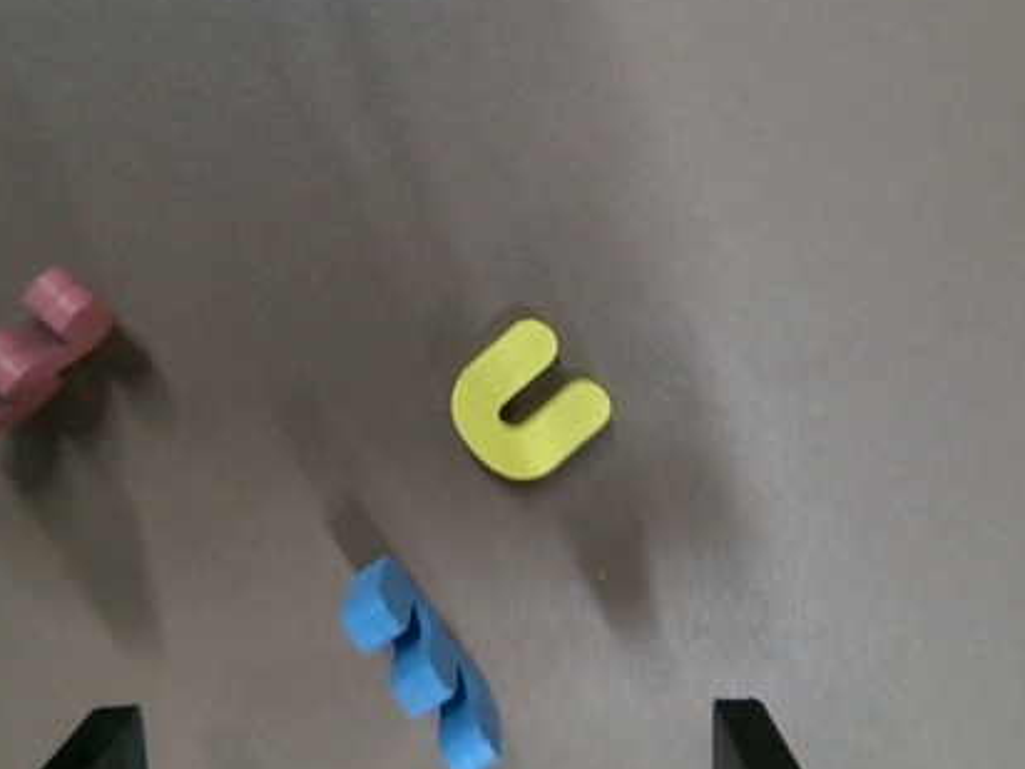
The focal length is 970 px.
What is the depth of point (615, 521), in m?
0.178
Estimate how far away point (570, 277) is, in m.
0.172
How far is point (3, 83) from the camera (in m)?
0.167
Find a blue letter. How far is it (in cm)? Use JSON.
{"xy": [421, 673], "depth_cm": 15.8}
